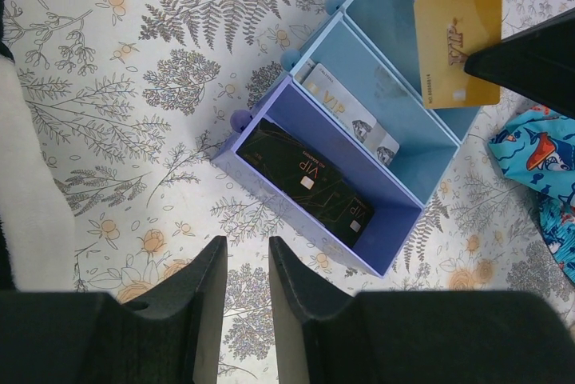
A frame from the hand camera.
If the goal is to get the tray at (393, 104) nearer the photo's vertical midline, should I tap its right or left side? Right
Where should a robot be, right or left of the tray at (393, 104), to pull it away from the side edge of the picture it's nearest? Left
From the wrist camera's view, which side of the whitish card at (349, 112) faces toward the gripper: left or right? Left
